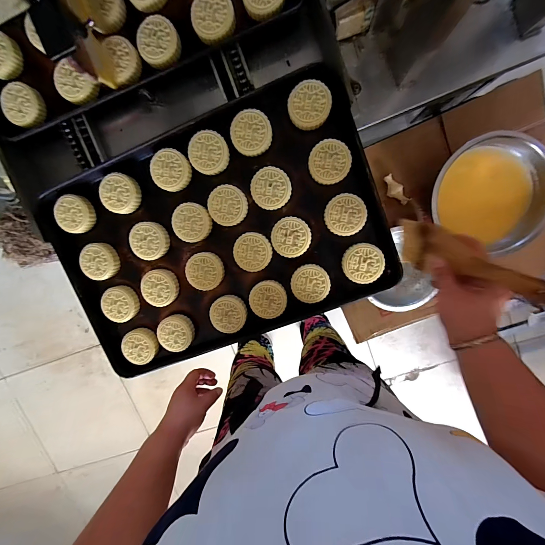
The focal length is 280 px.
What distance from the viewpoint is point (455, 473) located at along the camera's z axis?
0.20 meters

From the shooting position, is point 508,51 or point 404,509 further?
point 508,51

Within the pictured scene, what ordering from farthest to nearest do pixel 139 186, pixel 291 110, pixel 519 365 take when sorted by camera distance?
pixel 139 186 > pixel 291 110 > pixel 519 365

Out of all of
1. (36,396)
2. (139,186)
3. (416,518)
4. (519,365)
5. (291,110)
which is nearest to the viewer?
(416,518)

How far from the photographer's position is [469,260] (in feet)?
1.12

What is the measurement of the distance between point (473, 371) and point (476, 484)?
21.1cm

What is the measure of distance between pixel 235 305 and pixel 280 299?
0.09m

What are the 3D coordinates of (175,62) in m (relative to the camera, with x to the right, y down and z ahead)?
(-0.169, -0.366, 0.484)

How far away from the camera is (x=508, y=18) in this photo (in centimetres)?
46.3

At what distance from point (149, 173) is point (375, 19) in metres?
0.46

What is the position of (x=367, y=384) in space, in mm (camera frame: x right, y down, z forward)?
(172, 203, 505)

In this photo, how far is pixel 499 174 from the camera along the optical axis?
1.789 feet

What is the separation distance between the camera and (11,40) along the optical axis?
0.49 metres

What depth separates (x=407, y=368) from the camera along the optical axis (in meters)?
1.30

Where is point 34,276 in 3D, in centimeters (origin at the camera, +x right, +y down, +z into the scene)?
(-119.8, 1.8, 140.1)

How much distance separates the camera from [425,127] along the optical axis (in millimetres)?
601

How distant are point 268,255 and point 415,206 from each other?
1.219 feet

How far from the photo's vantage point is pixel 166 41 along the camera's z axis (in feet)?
1.53

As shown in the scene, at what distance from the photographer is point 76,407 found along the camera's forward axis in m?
1.52

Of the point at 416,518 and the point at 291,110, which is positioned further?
the point at 291,110

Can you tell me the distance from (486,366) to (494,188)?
38.8cm

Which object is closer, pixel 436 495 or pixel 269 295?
pixel 436 495

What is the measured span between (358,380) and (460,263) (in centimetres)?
28.2
